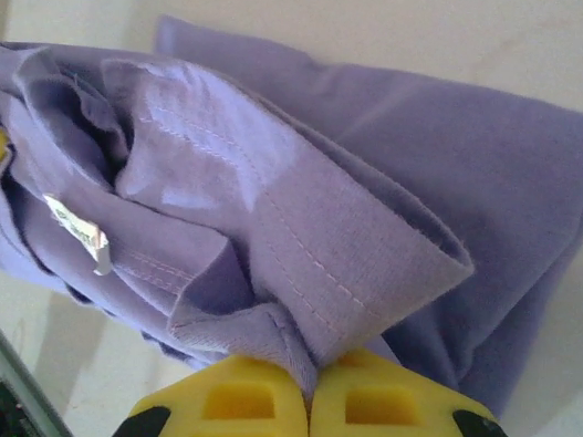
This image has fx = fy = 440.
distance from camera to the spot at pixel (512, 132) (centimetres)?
16.3 cm.

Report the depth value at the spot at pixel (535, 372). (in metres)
0.160 m.

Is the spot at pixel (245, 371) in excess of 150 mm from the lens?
No.

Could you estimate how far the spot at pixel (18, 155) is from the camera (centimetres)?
20.5 cm.

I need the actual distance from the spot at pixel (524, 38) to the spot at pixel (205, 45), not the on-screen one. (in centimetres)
18.6 cm.

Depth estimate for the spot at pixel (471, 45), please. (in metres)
0.175 m.

